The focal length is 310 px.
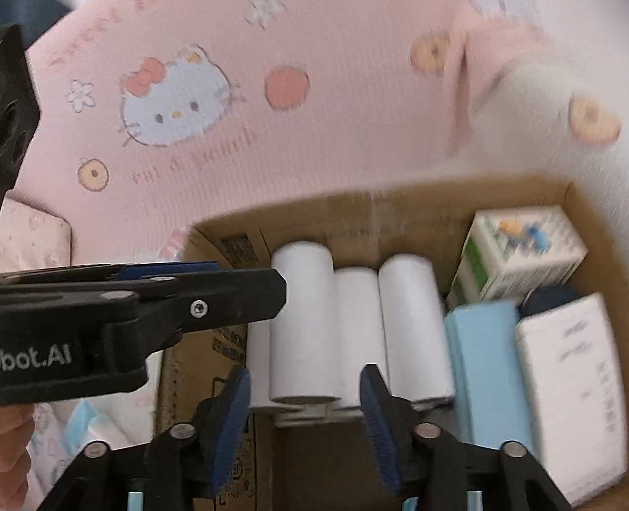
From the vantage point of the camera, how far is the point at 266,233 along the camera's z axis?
8.25 inches

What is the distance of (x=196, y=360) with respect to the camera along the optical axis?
0.162 metres

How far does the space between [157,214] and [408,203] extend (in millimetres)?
454

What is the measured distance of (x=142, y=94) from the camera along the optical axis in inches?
13.70

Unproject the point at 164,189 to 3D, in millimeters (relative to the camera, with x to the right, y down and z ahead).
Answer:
(-250, -118, 465)

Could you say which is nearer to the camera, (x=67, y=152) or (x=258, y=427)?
(x=258, y=427)

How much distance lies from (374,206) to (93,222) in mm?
545

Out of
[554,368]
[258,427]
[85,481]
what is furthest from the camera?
[258,427]

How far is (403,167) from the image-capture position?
1.468ft

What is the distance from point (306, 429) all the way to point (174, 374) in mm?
170

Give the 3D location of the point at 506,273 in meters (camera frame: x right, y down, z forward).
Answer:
(0.124, 0.008, 0.169)

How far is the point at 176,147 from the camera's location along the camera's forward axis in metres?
0.420

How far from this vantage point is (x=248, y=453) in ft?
0.599

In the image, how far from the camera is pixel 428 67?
338mm

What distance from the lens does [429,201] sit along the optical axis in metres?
0.192

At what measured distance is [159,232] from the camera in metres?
0.485

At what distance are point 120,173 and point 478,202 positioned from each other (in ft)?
1.676

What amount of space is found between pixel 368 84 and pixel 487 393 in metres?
0.383

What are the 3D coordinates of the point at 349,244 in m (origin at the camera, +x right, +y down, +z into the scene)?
(0.025, -0.008, 0.218)

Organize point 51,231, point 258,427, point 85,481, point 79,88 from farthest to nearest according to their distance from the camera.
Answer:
point 51,231
point 79,88
point 258,427
point 85,481

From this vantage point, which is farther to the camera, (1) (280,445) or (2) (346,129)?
(2) (346,129)

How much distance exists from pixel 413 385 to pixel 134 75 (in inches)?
19.28
